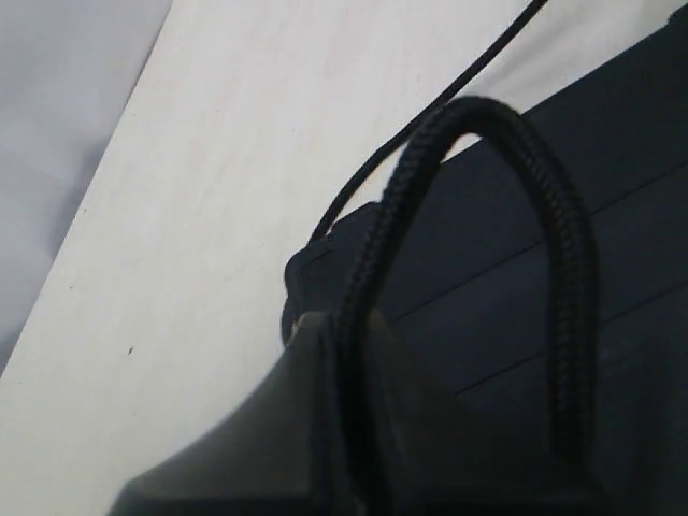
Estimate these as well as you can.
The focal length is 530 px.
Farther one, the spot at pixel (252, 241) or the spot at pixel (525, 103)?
The spot at pixel (252, 241)

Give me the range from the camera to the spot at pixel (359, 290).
10.5cm

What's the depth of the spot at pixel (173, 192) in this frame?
43.7cm

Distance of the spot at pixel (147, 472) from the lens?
33.3cm

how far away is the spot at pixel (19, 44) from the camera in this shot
44.4cm

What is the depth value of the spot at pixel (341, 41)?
41.2cm

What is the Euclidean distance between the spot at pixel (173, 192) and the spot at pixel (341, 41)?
18.2cm

